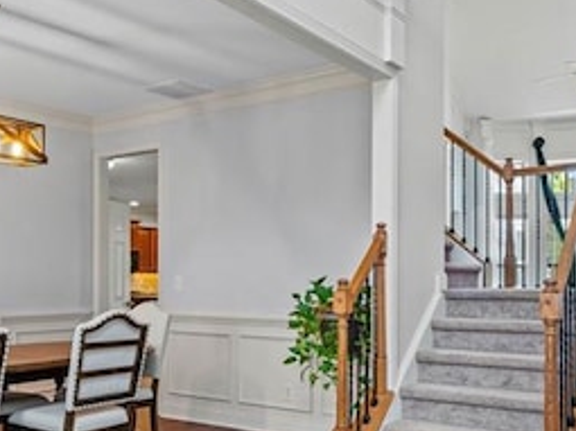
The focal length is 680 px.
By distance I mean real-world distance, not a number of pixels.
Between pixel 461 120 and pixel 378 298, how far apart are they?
738 centimetres

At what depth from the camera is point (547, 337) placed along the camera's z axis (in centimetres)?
294

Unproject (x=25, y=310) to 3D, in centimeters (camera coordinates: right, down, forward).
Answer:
(-232, 85, 589)

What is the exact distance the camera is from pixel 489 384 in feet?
12.4

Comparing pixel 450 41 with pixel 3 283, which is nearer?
pixel 3 283

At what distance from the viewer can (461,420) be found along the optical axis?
3610 millimetres

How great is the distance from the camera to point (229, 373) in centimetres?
537

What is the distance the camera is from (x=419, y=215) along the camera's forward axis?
13.9 ft

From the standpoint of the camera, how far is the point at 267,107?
5.48 m

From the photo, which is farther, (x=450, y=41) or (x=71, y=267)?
(x=450, y=41)

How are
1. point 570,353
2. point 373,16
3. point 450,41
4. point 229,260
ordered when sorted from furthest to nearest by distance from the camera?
point 450,41, point 229,260, point 373,16, point 570,353

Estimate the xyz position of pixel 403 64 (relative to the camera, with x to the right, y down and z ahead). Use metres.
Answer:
(0.66, -0.85, 4.08)

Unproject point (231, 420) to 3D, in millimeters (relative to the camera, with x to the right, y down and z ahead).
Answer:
(-457, 1660, 5295)

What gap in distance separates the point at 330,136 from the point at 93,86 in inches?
75.8

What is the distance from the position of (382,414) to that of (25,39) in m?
3.21

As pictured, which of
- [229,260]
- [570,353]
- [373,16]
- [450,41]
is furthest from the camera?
[450,41]

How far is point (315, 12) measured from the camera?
3.33 metres

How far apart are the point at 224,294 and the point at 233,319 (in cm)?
25

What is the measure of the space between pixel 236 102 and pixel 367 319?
251cm

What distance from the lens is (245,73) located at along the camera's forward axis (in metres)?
5.24

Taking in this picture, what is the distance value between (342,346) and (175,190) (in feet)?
9.59

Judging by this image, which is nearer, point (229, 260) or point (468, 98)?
point (229, 260)

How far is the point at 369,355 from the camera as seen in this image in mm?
3732
